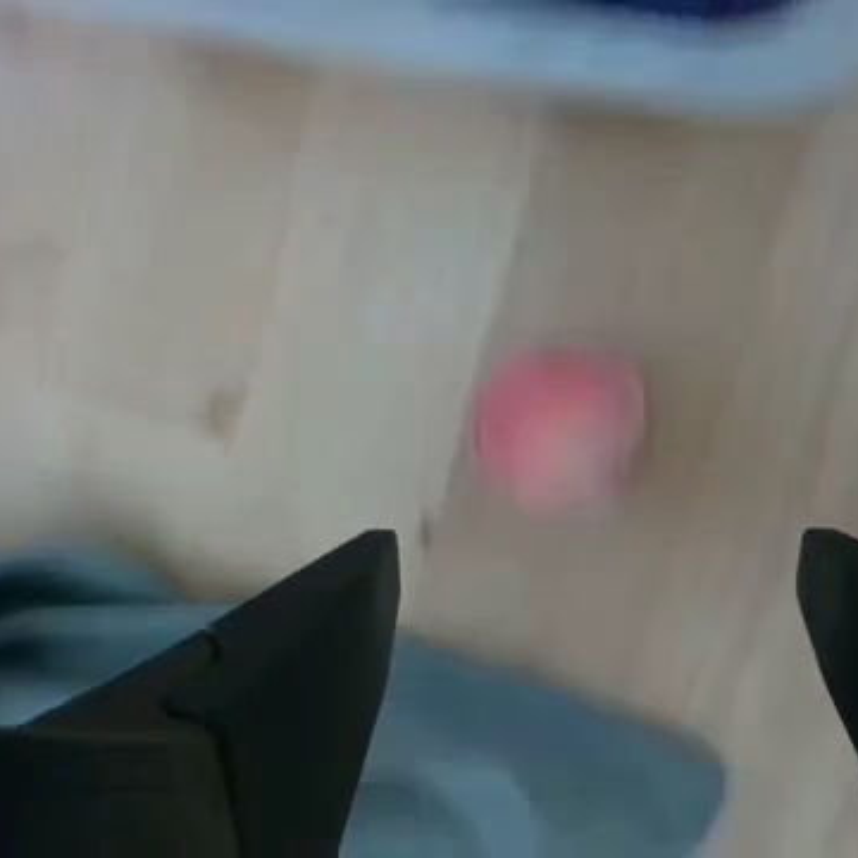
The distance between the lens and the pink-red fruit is 0.139 meters.
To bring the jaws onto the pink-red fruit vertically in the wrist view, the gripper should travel 0.009 meters up.
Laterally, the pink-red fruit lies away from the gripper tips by 0.006 meters left.
